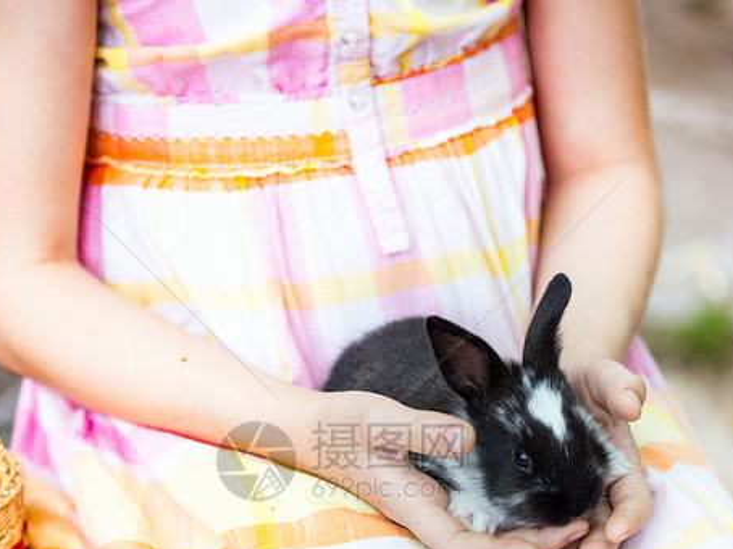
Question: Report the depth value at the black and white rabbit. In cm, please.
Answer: 93.3 centimetres

